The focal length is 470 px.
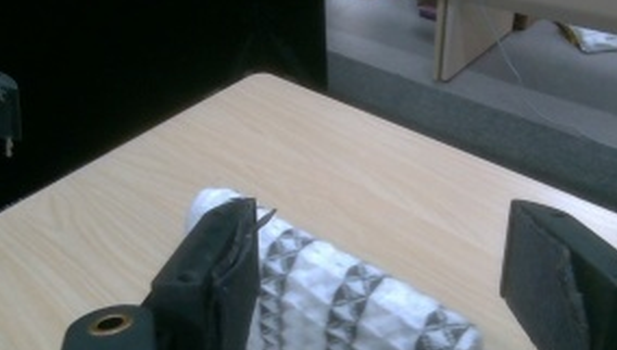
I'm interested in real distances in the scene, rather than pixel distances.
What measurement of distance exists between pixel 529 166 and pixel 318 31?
0.78 metres

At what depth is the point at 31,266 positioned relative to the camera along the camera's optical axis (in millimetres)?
468

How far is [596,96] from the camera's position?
5.408ft

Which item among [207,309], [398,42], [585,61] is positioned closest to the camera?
[207,309]

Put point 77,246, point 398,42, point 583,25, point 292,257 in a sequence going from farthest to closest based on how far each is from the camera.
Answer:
point 398,42 → point 583,25 → point 77,246 → point 292,257

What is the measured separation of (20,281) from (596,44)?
2137 mm

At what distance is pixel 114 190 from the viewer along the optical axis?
1.785ft

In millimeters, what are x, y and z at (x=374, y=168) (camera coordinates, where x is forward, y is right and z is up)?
(528, 75, 7)

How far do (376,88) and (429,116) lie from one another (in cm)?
27.4

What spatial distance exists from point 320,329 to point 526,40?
2.14 m

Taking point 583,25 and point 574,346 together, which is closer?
point 574,346

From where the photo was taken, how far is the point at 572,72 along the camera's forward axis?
178.7cm

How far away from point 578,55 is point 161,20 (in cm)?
159.3

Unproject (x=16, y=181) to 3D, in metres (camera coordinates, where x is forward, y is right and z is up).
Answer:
(1.188, -0.707, -0.017)

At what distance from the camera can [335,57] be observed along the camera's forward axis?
6.772ft

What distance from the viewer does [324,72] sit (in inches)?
62.96

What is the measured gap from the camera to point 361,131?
586 mm

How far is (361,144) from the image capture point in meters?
0.57

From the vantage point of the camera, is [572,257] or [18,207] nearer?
[572,257]

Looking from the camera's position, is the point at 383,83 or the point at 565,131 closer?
the point at 565,131

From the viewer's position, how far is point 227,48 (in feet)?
5.07

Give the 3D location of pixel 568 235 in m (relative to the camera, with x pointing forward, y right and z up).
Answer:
(0.079, 0.045, -0.011)

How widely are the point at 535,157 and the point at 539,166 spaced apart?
0.04 meters
